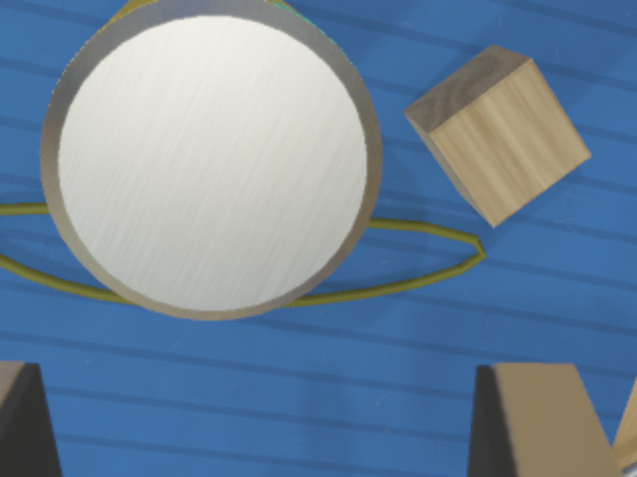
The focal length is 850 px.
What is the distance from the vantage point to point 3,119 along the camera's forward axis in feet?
0.897

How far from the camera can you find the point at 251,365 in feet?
1.032

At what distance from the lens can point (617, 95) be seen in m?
0.298

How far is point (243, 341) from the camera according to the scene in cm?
31.1

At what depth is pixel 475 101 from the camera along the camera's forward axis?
25.3 cm

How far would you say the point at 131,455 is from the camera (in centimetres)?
32.0

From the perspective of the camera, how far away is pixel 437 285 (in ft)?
1.030

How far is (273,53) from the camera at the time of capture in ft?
0.515

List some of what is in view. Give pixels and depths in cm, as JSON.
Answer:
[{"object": "block", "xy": [497, 133], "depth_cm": 25.7}, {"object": "can", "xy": [211, 151], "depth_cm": 16.2}]

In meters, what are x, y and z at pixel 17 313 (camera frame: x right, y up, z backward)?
(-0.102, -0.025, -0.296)
